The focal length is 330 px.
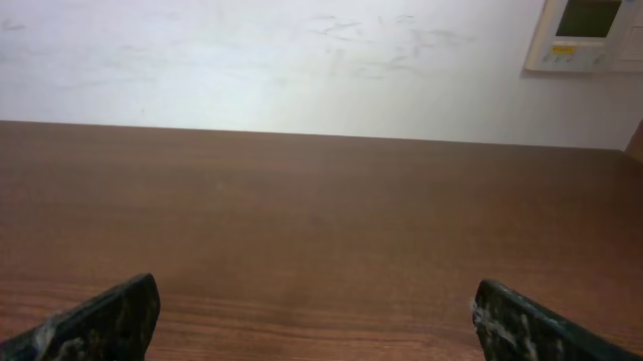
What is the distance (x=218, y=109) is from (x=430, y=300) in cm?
48.7

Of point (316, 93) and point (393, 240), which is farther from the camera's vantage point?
point (316, 93)

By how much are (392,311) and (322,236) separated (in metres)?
0.118

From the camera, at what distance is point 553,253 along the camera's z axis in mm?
362

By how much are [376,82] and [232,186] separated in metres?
0.308

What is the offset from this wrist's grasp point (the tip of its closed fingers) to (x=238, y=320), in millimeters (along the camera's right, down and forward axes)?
(-68, 86, 181)

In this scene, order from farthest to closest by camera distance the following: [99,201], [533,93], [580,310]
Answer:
[533,93], [99,201], [580,310]

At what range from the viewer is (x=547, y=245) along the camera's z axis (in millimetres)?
374

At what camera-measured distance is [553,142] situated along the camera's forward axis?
617 millimetres

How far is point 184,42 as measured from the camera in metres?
0.550

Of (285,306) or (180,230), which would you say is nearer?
(285,306)

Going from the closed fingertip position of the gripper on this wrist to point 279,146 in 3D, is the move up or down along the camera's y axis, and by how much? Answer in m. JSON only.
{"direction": "up", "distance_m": 0.091}

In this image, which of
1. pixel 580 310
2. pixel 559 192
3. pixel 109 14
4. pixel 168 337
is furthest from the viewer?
pixel 109 14

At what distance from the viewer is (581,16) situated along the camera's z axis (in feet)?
1.640

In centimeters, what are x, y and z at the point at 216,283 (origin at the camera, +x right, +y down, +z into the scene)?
(-9.8, 9.9, 31.0)

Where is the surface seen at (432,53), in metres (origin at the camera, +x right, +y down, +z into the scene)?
(0.191, -0.211, 0.545)

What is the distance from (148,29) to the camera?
1.775 feet

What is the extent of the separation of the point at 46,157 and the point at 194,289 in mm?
402

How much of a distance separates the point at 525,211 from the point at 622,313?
0.159m

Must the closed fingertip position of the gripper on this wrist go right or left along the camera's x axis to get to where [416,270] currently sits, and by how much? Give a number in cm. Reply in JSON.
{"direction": "right", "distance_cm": 10.0}

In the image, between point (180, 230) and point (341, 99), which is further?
point (341, 99)

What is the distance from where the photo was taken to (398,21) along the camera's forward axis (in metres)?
0.523

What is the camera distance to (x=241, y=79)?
0.578 m

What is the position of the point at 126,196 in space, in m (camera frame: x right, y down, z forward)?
(-0.255, 0.022, 0.429)

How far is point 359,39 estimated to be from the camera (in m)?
0.538

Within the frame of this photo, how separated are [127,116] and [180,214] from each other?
33.9 centimetres

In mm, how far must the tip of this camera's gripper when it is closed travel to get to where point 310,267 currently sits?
244
